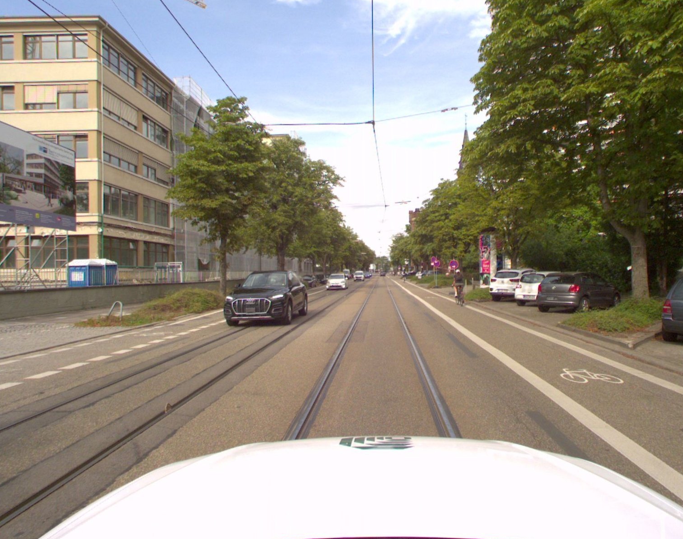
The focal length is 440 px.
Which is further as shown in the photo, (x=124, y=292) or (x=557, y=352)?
(x=124, y=292)

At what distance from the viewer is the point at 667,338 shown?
8.87 meters

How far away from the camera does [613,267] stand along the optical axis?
71.4ft

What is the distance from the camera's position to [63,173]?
19633 mm

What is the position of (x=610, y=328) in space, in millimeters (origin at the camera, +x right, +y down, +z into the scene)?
(6296, 1370, 9826)

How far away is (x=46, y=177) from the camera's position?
18.3 m

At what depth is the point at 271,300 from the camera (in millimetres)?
13341

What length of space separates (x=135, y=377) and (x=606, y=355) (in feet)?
26.1

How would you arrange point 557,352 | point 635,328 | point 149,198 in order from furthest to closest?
point 149,198, point 635,328, point 557,352

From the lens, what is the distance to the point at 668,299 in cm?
842

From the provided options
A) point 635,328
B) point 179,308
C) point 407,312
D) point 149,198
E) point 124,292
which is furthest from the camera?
point 149,198

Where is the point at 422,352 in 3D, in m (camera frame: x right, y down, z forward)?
(1.52, 1.52, 8.06)

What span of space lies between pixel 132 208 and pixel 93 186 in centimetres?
930

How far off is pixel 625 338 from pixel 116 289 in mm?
21194

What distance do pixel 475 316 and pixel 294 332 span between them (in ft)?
22.0

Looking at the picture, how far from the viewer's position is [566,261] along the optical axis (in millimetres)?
26885

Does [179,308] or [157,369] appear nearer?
[157,369]

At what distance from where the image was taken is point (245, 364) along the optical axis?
7.57 metres

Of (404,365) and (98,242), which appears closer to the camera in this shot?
(404,365)

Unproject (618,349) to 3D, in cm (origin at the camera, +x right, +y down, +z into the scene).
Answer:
(537, 153, 814)

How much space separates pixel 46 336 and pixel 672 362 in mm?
14470

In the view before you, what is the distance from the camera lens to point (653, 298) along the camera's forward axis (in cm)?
1266

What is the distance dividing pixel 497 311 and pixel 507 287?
409cm
